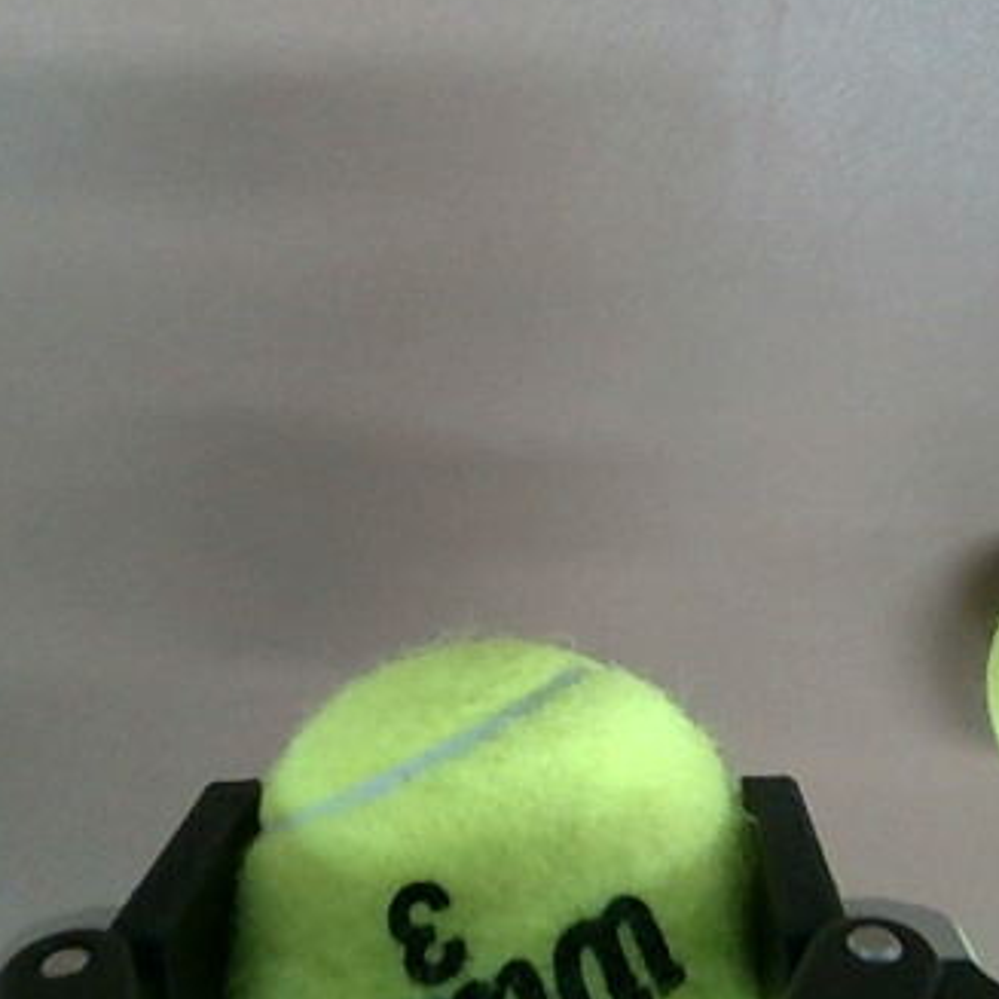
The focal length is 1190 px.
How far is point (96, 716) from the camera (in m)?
0.33
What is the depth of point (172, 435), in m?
0.31
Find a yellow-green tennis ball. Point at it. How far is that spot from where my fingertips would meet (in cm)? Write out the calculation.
Where the fingertips would meet: at (500, 826), depth ≈ 16.4 cm
Yellow-green tennis ball: at (493, 881), depth ≈ 12.0 cm
Ahead = object depth − fingertip depth = 12.0 − 16.4 = -4.4 cm
Right of the fingertips ≈ 0.2 cm
Down from the fingertips ≈ -1.0 cm
Distance = √(ahead² + right² + down²) = √((-4.4)² + 0.2² + (-1.0)²) = 4.5 cm
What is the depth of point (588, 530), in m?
0.31
